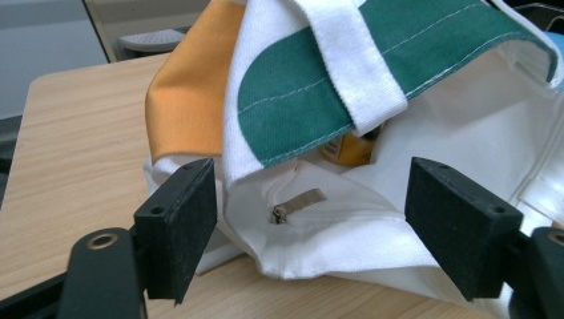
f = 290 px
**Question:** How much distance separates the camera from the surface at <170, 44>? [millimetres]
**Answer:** The camera is 1745 mm from the surface at <170, 44>.

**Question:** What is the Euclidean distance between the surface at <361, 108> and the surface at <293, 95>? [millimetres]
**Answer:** My estimate is 26 mm.

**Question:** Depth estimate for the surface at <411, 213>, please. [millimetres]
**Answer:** Roughly 102 mm.

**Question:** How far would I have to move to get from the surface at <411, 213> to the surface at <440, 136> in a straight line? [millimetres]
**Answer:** It comes to 180 mm.

